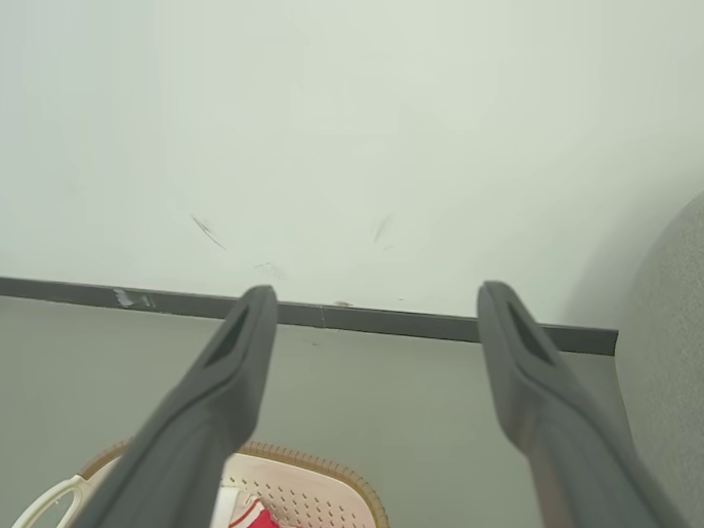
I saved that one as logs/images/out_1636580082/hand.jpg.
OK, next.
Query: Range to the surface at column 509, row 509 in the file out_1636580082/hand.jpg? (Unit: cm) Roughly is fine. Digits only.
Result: 52
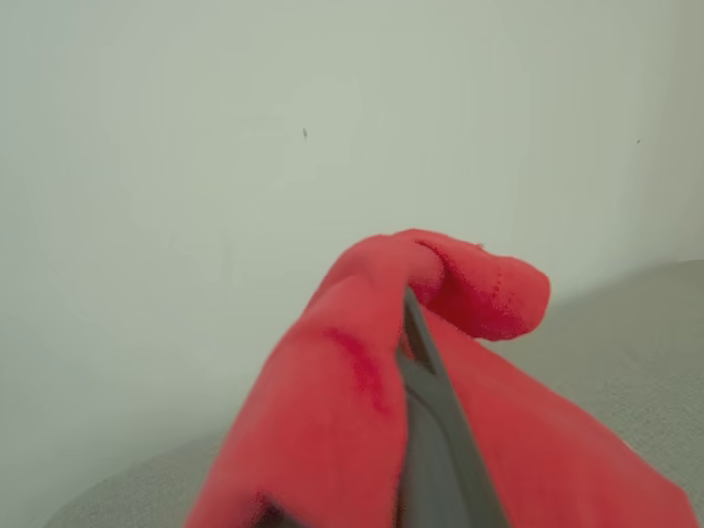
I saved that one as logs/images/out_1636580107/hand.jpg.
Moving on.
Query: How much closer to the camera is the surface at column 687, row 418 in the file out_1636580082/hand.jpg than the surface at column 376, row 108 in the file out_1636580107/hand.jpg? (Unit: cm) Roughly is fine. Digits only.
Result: 11
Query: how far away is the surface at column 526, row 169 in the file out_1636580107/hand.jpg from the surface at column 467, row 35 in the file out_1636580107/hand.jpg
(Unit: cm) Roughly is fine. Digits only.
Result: 15
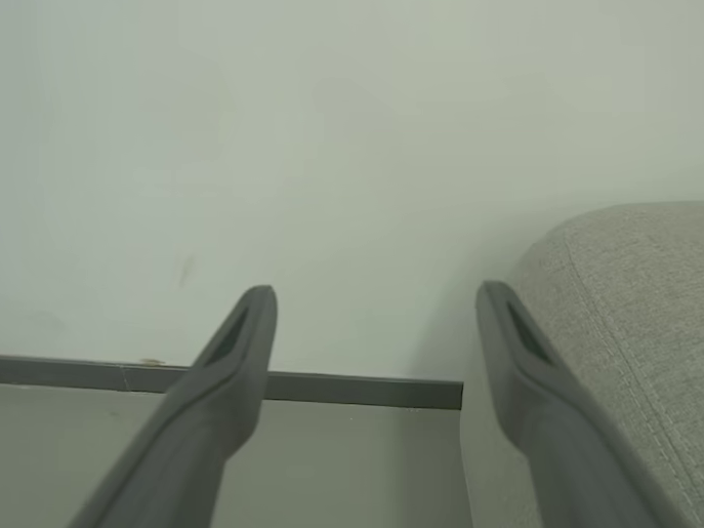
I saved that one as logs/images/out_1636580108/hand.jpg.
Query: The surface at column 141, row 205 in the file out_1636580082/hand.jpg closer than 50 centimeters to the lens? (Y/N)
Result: N.
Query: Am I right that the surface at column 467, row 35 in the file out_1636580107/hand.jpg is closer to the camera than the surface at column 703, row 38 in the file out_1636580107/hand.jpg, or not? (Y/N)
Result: Y.
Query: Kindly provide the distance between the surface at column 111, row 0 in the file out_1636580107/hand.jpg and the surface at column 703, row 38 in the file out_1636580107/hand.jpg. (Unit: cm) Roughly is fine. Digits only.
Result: 63
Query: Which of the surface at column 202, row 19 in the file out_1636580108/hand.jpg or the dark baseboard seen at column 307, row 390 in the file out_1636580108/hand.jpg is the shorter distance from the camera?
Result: surface at column 202, row 19 in the file out_1636580108/hand.jpg
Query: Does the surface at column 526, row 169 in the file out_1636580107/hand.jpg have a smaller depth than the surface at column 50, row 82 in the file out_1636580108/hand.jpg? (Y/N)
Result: N.
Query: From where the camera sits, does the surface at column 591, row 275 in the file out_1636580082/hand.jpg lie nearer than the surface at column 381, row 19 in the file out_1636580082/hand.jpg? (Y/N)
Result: N.
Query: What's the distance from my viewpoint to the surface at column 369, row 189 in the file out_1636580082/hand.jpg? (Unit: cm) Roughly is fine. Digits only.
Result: 62
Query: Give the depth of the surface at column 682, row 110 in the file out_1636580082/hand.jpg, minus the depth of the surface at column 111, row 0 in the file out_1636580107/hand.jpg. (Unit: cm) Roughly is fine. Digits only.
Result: 14
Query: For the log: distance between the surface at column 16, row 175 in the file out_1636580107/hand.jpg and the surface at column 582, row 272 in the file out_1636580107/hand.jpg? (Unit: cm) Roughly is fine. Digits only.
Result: 58
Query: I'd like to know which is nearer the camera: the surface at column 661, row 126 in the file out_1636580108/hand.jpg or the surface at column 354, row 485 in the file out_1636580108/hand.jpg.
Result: surface at column 661, row 126 in the file out_1636580108/hand.jpg
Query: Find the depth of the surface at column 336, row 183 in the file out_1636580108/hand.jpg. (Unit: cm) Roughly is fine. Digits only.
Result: 45
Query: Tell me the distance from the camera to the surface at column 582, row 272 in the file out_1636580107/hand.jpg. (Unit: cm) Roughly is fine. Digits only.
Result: 62
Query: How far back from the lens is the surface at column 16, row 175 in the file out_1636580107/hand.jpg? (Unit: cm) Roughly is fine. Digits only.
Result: 36
